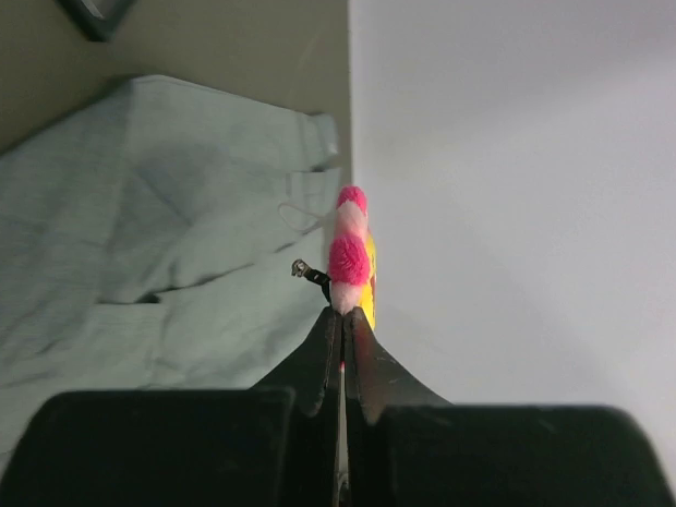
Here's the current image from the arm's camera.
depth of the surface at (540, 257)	59.0 centimetres.
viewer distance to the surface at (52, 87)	18.3 centimetres.
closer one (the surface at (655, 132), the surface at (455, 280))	The surface at (655, 132).
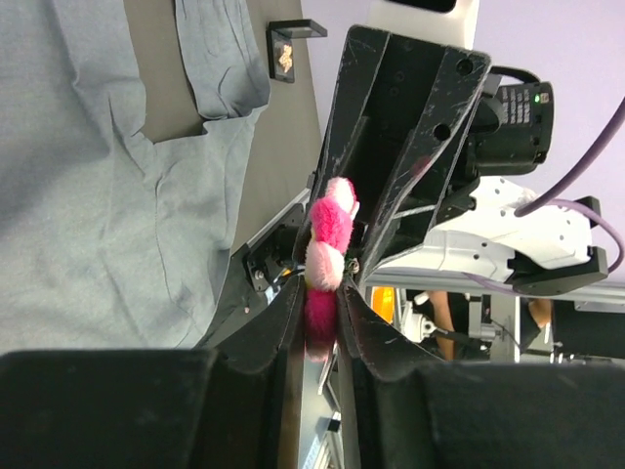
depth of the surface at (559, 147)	66.5 centimetres.
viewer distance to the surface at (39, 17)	26.9 centimetres.
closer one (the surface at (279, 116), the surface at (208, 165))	The surface at (208, 165).
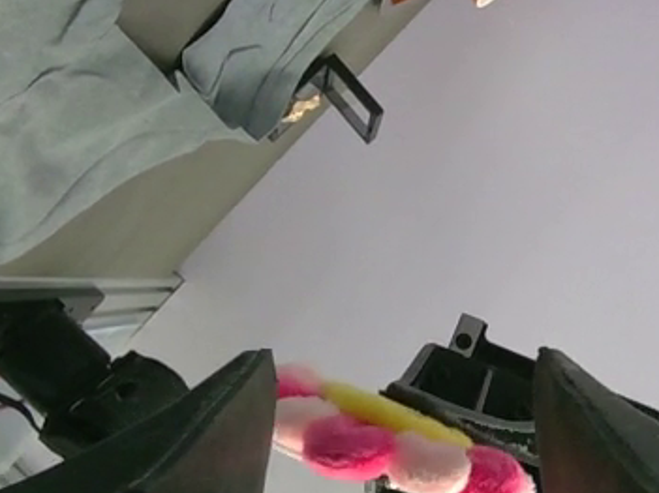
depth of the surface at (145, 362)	53.0 centimetres.
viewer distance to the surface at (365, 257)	82.2 centimetres.
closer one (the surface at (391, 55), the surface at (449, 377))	The surface at (449, 377).
